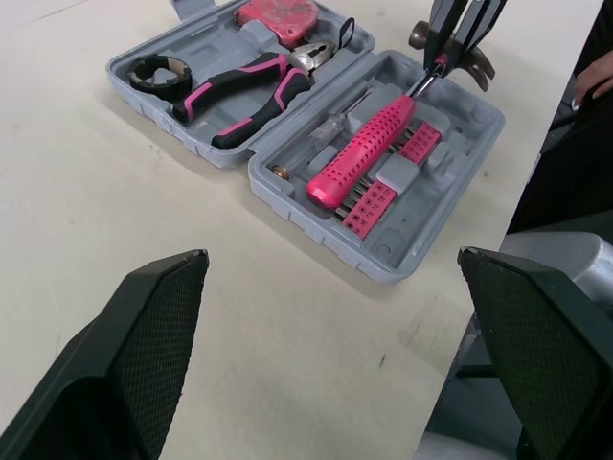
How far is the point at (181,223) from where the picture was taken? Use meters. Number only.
0.23
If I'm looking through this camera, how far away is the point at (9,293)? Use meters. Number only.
0.19
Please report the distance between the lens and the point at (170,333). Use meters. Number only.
0.08
